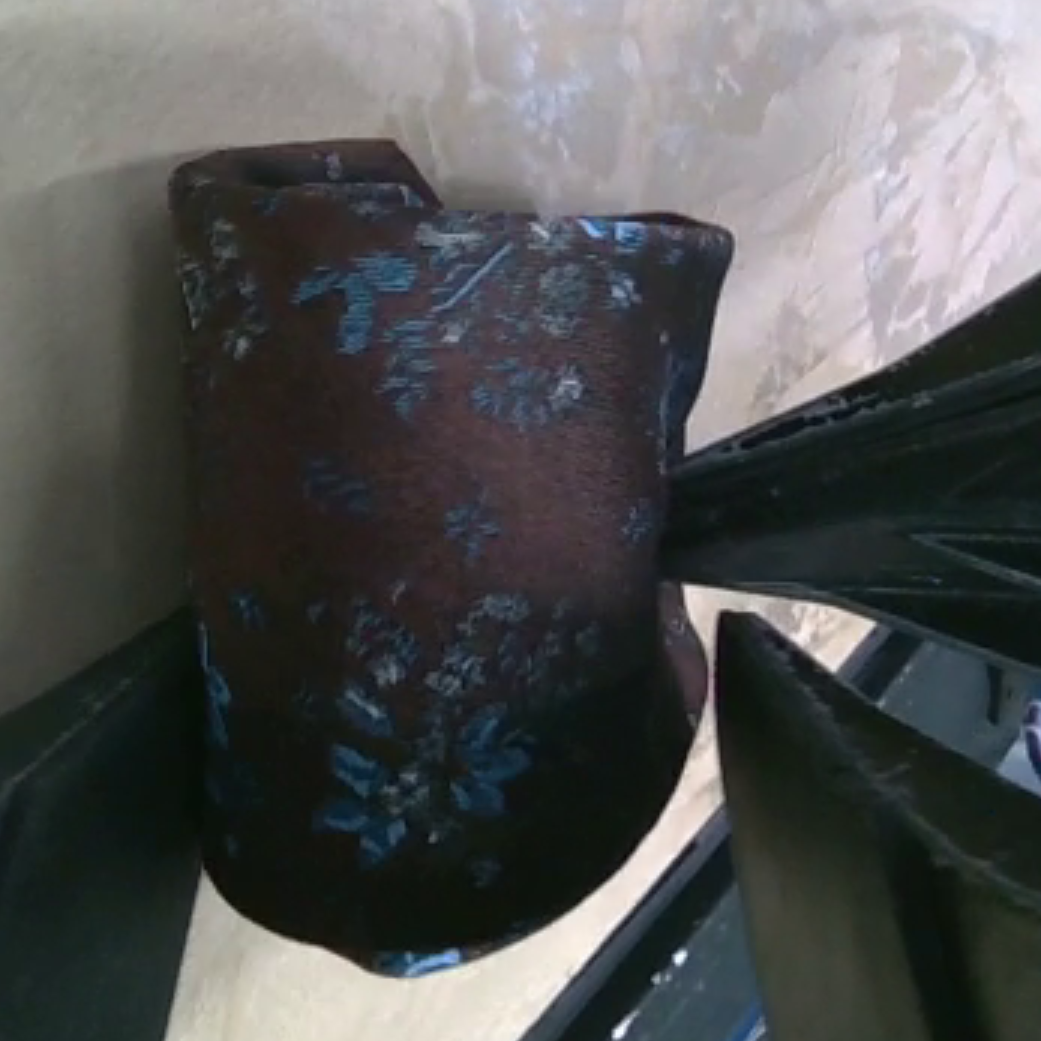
How much distance separates the camera from the fabric @ <439, 397>?

0.103 m, roughly.

Is the fabric @ <439, 397> more than 0.03 m in width? Yes or no?

yes

